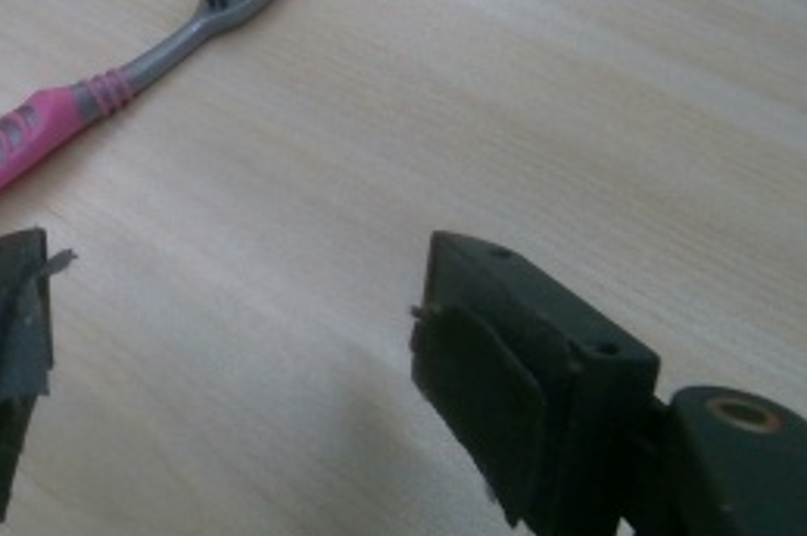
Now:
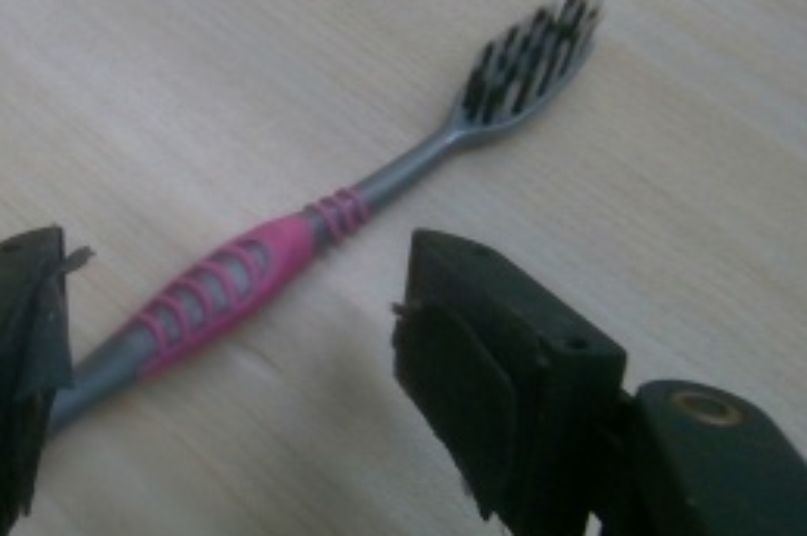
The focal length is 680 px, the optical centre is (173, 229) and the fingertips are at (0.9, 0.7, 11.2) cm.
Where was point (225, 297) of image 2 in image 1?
[2, 153]
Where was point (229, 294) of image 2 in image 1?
[5, 151]
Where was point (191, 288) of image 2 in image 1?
out of view
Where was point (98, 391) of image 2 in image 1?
out of view
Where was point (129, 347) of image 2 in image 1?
out of view
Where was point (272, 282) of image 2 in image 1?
[43, 140]
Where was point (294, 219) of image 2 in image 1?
[63, 90]
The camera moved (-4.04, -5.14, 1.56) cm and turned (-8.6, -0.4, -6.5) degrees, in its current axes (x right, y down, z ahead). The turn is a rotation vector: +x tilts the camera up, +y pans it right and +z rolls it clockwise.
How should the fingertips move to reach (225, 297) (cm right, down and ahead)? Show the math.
In image 1: (2, 153)
Lens distortion: small
With the camera's turn undone = (2, 153) rotated by (8.6, 0.4, 6.5) degrees = (18, 28)
Disparity in y = 28 - 297 = -269 px
Pixels from centre = 28 - 229 = -201 px
Depth = (focal length · move down - pixels from centre · move ahead) / disparity = (680 · (-5.14) - (-201) · 1.56) / (-269) = (-3495.2 - (-313.56)) / (-269) = -3181.64 / (-269) = 11.8 cm
Right of the camera = (x - centre x) · depth / focal length = (225 - 173) · 11.8 / 680 = 0.9 cm
Down from the camera = (y - centre y) · depth / focal length = (297 - 229) · 11.8 / 680 = 1.2 cm
From the fingertips = (right, down, depth) - fingertips = (0.9, 1.2, 11.8) - (0.9, 0.7, 11.2) = (0.0, 0.5, 0.6) cm
Would closing now pinch that exact spot? yes
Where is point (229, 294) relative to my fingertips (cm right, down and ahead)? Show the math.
In image 1: (5, 151)
Lens distortion: small
With the camera's turn undone = (5, 151) rotated by (8.6, 0.4, 6.5) degrees = (21, 26)
Disparity in y = 26 - 294 = -268 px
Pixels from centre = 26 - 229 = -203 px
Depth = (focal length · move down - pixels from centre · move ahead) / disparity = (680 · (-5.14) - (-203) · 1.56) / (-268) = (-3495.2 - (-316.68)) / (-268) = -3178.52 / (-268) = 11.9 cm
Right of the camera = (x - centre x) · depth / focal length = (229 - 173) · 11.9 / 680 = 1.0 cm
Down from the camera = (y - centre y) · depth / focal length = (294 - 229) · 11.9 / 680 = 1.1 cm
From the fingertips = (right, down, depth) - fingertips = (1.0, 1.1, 11.9) - (0.9, 0.7, 11.2) = (0.1, 0.4, 0.7) cm
Would closing now pinch that exact spot? yes
